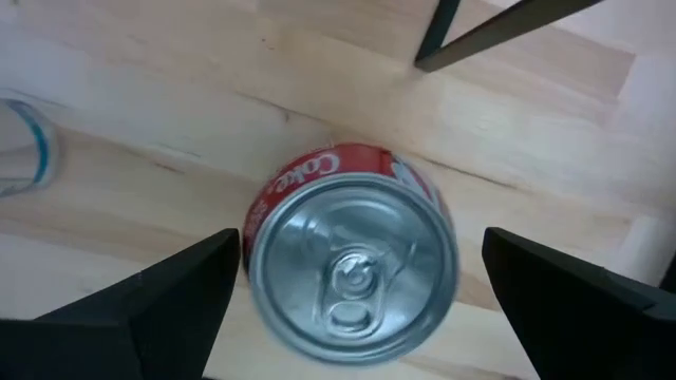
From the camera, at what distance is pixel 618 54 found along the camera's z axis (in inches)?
7.83

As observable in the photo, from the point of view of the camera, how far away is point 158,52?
0.19 metres

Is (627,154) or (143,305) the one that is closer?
(143,305)

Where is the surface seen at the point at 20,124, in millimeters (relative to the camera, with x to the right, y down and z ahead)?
(-164, -34, 175)

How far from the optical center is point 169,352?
0.07 m

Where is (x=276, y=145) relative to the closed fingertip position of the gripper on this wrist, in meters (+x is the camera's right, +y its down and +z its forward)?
(-0.048, -0.045, 0.093)

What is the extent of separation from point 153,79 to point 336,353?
0.18 m

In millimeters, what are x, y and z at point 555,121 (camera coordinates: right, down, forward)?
(131, -41, 206)

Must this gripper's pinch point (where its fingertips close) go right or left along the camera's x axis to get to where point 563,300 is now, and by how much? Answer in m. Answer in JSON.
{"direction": "right", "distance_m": 0.039}

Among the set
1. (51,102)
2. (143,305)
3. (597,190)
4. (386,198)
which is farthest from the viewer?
(597,190)

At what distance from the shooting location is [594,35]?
0.20 meters

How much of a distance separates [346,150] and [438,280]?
0.141 feet

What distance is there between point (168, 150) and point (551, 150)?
0.23 metres

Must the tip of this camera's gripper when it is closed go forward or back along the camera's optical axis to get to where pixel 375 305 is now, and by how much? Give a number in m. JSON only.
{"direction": "back", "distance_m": 0.018}

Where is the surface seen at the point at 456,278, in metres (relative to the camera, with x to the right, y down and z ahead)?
(0.032, 0.024, 0.092)

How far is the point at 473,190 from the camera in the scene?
0.697 feet

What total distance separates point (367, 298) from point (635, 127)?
0.22 metres

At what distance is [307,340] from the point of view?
0.09 m

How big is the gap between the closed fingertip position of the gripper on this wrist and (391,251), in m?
0.02

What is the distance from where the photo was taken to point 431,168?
0.686ft

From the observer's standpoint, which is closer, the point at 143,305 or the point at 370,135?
the point at 143,305

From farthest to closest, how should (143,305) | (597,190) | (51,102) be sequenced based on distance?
(597,190)
(51,102)
(143,305)

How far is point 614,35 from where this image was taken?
19.7 cm

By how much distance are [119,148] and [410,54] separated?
0.581ft

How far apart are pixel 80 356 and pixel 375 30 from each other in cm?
19.1

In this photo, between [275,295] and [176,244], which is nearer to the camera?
[275,295]

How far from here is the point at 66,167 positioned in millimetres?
200
